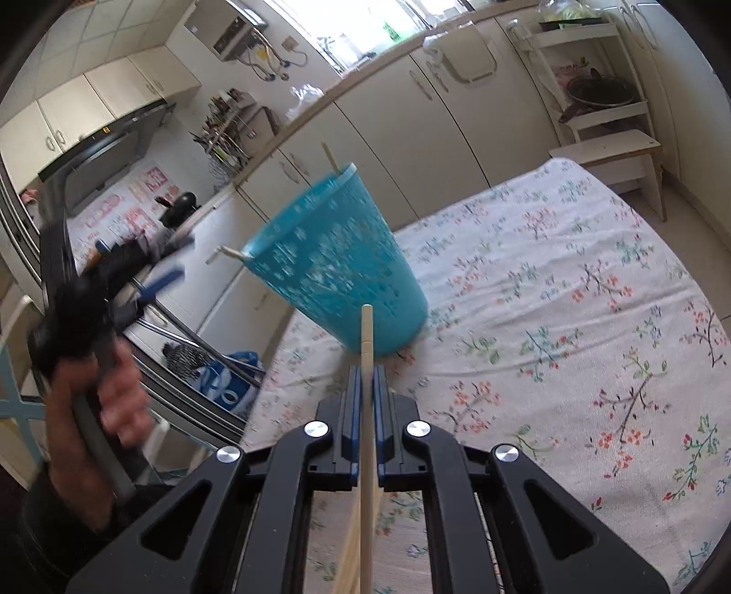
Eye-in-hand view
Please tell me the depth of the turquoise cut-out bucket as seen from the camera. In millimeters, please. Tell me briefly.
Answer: The camera is 203 mm from the turquoise cut-out bucket.
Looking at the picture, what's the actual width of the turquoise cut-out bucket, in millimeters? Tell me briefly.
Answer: 105 mm, roughly.
